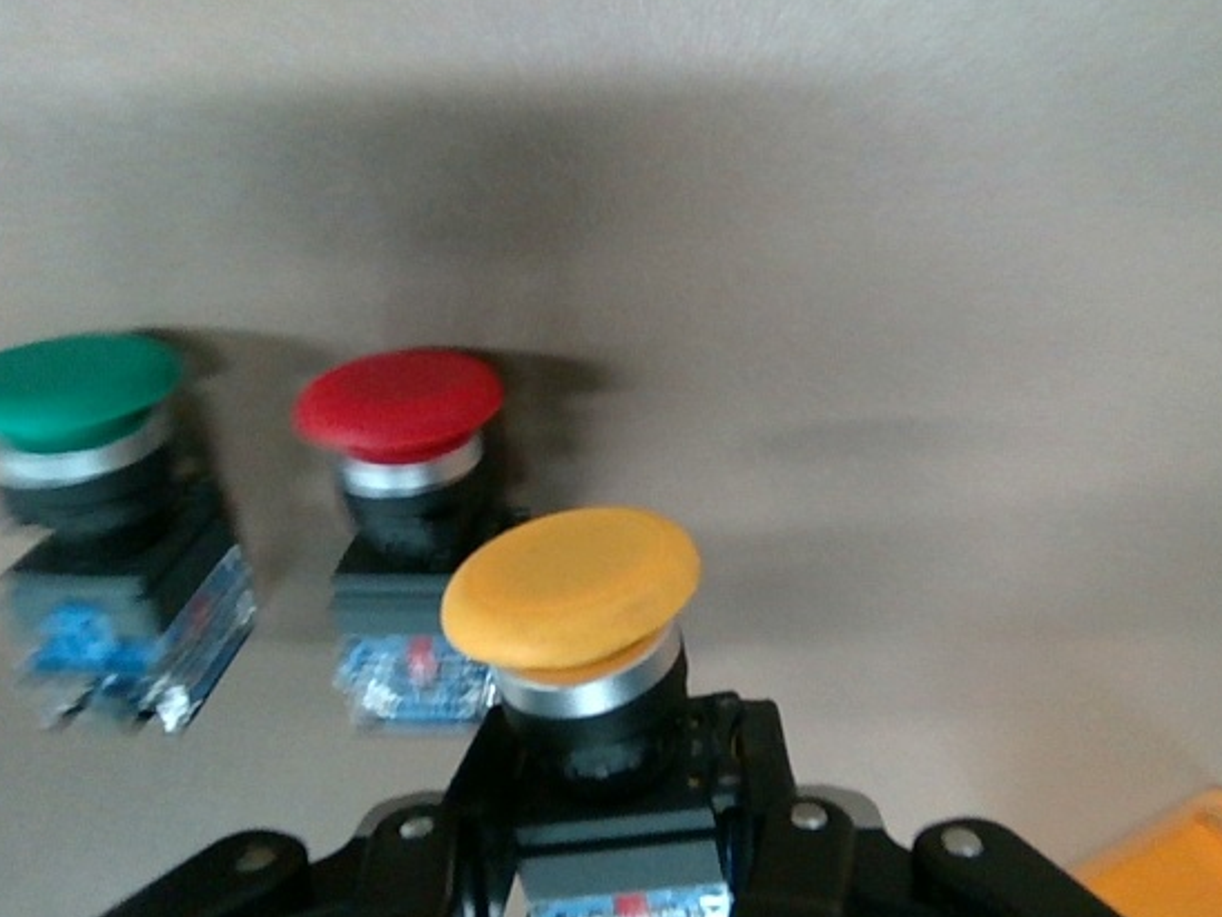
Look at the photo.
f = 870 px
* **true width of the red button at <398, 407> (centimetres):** 3.9
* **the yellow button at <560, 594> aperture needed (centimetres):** 3.9
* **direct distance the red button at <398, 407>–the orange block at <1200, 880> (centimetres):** 22.6
